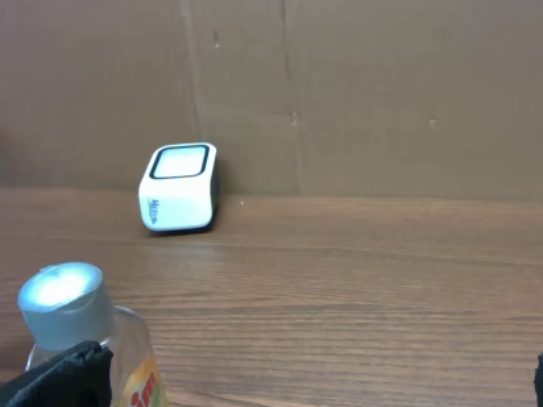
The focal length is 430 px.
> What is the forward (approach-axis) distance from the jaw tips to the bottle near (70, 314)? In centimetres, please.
Approximately 6.3 centimetres.
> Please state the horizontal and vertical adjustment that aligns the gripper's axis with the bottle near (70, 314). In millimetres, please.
Move 104 millimetres to the left and 37 millimetres down.
